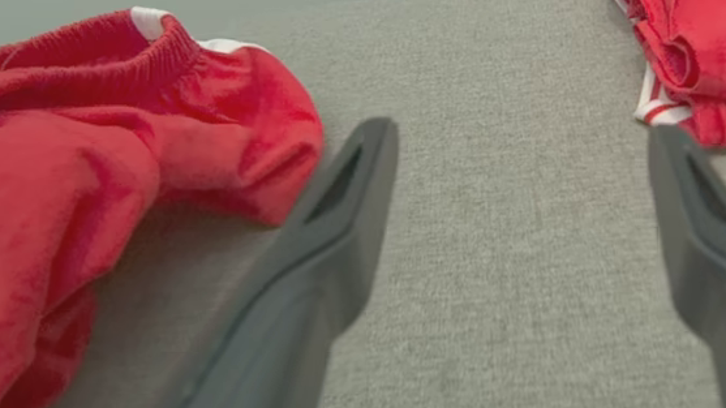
### Pixel (82, 308) — depth? Reply in plain English.
I'd estimate 217 mm.

### dist pixel (167, 295) to pixel (317, 317)? Reply in plain English.
They're about 175 mm apart.

### How far back from the lens is pixel (167, 295)? Reply in plain English.
It's 245 mm away.

